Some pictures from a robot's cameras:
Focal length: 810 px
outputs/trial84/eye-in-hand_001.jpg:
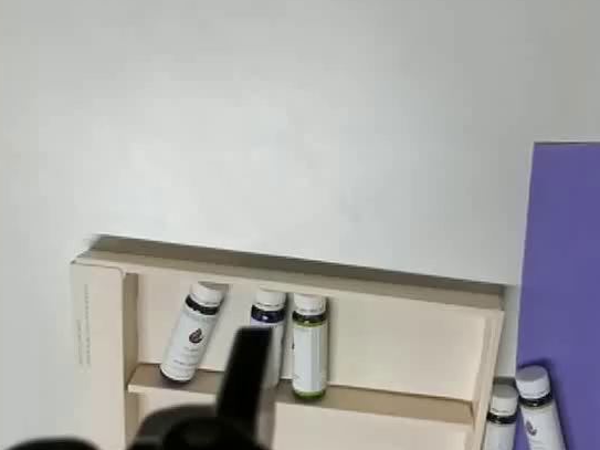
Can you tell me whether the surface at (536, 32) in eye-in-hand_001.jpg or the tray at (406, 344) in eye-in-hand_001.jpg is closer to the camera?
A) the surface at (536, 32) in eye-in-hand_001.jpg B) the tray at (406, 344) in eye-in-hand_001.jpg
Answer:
A
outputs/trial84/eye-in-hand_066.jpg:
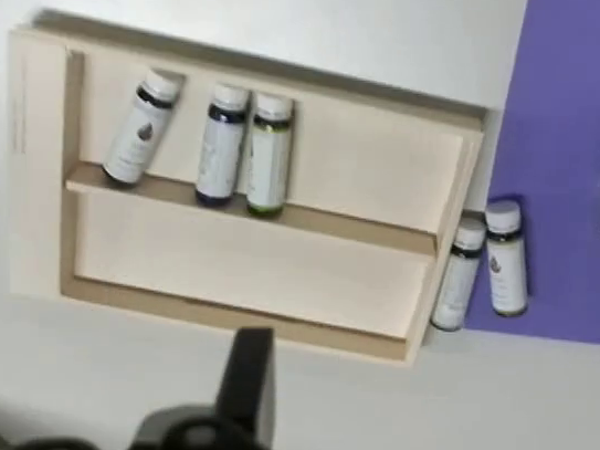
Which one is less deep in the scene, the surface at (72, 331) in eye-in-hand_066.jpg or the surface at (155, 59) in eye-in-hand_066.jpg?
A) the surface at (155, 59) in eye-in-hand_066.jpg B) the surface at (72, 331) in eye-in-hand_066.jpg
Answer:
A
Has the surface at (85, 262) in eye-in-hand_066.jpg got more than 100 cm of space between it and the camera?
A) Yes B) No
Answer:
B
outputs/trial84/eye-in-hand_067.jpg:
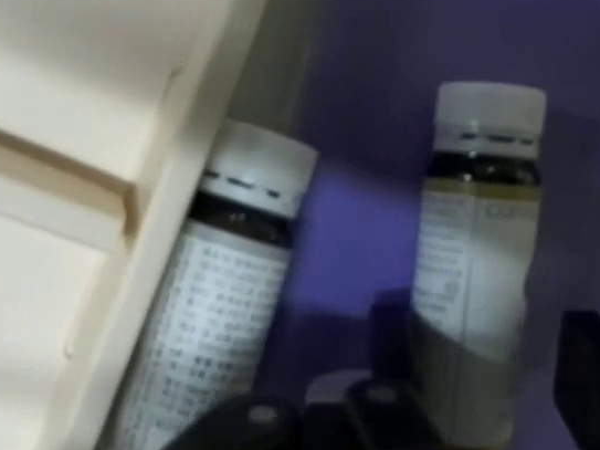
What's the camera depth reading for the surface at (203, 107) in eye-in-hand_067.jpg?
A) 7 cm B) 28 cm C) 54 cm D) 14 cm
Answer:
D
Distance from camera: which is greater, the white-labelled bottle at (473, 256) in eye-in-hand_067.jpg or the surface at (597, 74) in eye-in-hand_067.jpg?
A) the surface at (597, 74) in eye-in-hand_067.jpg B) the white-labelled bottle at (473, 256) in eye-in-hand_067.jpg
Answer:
A
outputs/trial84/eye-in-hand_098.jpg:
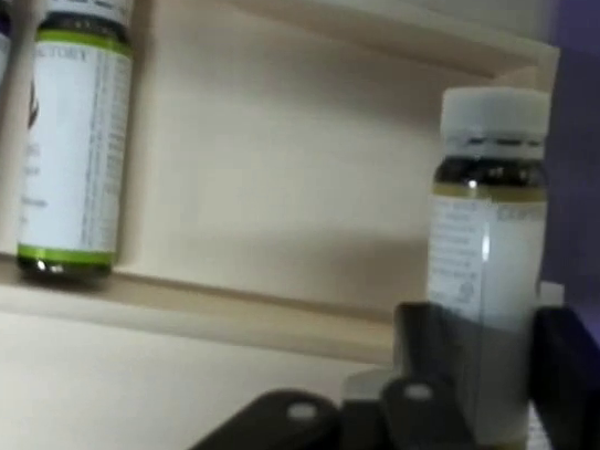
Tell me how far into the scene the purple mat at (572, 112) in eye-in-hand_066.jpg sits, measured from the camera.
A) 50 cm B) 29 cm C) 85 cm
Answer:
A
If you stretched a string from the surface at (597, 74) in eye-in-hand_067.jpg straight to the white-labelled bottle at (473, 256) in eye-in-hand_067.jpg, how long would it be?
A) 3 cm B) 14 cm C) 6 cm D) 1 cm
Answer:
C
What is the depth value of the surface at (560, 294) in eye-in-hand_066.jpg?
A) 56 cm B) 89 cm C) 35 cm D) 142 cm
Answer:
A
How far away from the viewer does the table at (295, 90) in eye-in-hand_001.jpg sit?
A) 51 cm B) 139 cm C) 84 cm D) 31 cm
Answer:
A
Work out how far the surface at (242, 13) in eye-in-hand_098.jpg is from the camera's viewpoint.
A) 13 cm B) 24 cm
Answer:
B
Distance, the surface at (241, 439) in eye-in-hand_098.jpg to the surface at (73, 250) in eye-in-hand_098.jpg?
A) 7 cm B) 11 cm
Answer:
B
